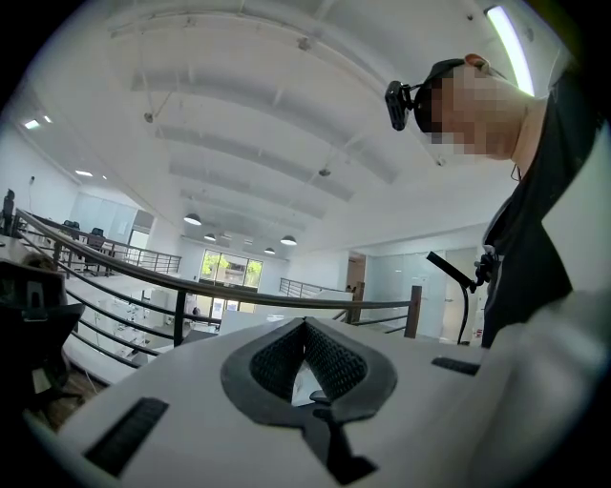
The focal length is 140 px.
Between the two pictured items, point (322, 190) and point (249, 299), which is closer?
point (249, 299)

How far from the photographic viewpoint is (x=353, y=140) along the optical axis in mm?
2255

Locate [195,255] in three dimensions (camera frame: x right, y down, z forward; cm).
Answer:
(-493.2, 47.8, 562.1)

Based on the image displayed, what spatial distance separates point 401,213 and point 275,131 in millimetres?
3196

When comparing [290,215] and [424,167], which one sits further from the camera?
[290,215]

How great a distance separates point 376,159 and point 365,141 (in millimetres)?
553

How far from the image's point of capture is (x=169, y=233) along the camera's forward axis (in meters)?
4.587

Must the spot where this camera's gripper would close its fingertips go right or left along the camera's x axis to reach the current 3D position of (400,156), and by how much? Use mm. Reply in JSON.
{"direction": "right", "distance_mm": 1954}

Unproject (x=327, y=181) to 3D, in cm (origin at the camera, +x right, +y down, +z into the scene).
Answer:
(65.1, -179.8, 384.3)

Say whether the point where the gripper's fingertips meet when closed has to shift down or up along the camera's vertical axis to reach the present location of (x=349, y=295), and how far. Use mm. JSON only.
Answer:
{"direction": "down", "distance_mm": 1274}

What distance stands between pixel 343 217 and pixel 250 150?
10.776 ft

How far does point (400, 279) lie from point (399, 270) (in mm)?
329

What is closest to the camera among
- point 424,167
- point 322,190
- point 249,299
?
point 249,299

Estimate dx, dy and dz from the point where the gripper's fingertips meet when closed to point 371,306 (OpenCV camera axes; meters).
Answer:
(0.817, 0.701, 1.502)

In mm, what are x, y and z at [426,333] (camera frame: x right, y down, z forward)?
(3469, 2517, 3028)

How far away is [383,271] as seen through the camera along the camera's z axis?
16.137 feet

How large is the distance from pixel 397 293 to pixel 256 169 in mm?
5822

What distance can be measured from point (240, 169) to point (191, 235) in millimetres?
4227

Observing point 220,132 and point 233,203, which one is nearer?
point 220,132

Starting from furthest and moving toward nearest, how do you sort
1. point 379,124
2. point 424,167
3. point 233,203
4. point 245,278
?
point 245,278 → point 233,203 → point 424,167 → point 379,124

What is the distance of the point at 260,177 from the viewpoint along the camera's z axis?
395.7 centimetres

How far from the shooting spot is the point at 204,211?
17.404 ft

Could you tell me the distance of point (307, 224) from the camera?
6.359m

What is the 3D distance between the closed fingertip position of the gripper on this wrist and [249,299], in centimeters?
115.3

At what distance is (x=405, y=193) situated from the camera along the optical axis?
2801 millimetres

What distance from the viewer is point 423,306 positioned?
11.078ft

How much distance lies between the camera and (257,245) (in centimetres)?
716.3
